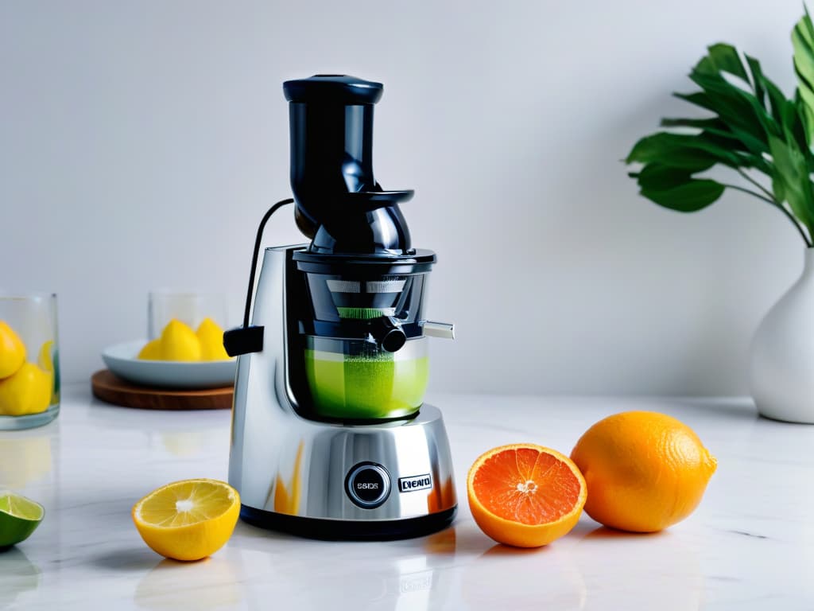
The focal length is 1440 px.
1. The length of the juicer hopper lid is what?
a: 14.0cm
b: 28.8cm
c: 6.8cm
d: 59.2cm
c: 6.8cm
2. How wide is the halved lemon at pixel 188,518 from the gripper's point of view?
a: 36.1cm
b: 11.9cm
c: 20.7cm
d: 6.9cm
d: 6.9cm
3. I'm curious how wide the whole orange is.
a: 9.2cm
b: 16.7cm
a: 9.2cm
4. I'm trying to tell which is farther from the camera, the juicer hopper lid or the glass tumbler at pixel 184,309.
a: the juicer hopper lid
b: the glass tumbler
b: the glass tumbler
